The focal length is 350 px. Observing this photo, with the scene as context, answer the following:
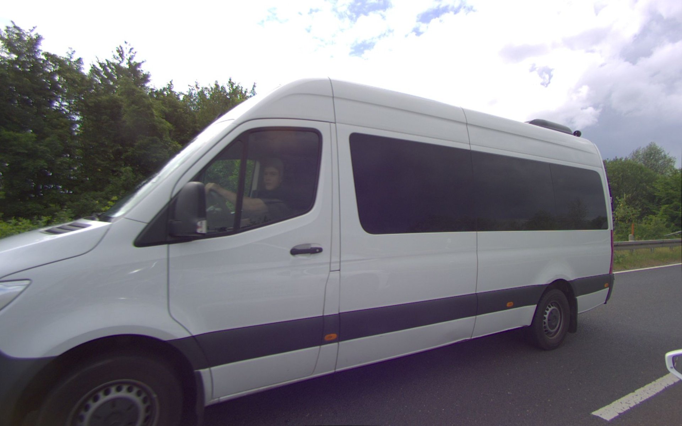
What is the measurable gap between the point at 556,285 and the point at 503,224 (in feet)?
3.46

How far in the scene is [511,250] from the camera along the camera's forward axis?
144 inches

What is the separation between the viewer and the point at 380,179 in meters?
2.92

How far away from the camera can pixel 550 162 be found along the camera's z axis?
416 centimetres

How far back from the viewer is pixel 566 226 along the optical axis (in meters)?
4.28

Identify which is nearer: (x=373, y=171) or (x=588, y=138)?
(x=373, y=171)

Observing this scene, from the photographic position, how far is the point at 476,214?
3.32 meters

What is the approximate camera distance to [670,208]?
29294mm

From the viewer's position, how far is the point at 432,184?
10.2 ft

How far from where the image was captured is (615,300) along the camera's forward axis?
4973 mm

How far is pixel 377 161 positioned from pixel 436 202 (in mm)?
693

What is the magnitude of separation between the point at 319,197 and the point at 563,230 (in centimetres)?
322

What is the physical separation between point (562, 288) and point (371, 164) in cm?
299

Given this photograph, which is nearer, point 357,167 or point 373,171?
point 357,167

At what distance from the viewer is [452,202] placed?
323cm

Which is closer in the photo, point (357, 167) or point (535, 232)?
point (357, 167)

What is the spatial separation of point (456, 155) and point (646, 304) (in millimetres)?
5430

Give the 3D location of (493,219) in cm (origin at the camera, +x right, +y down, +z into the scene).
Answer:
(150, 4, 352)

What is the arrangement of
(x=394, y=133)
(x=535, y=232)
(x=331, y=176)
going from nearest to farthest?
(x=331, y=176) < (x=394, y=133) < (x=535, y=232)

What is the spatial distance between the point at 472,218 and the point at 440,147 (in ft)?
2.30

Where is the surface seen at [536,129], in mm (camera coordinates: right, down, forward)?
(2287, -985, 4154)

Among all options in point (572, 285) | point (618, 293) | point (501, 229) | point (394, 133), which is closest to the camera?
point (394, 133)

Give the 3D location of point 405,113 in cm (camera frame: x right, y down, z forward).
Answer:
(55, -87, 311)
